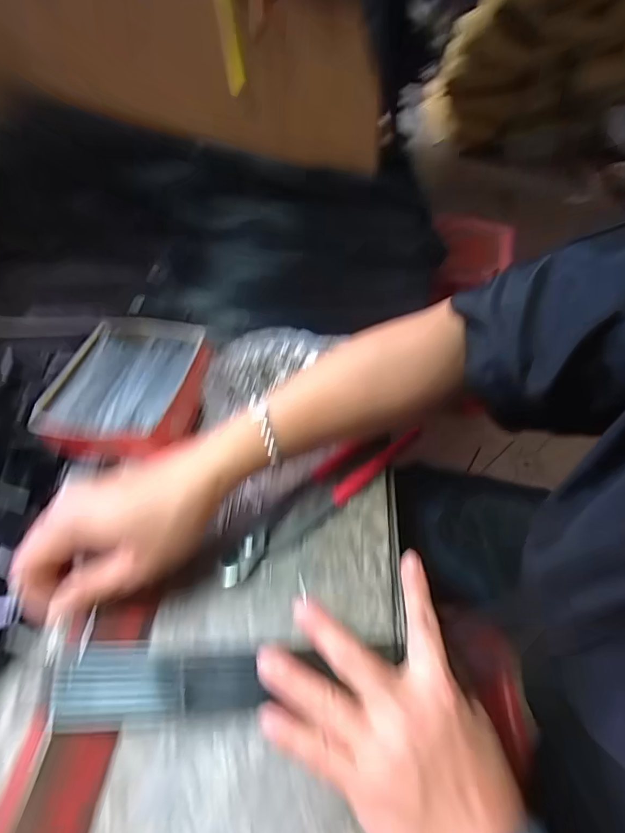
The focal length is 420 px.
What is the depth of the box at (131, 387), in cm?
35.6
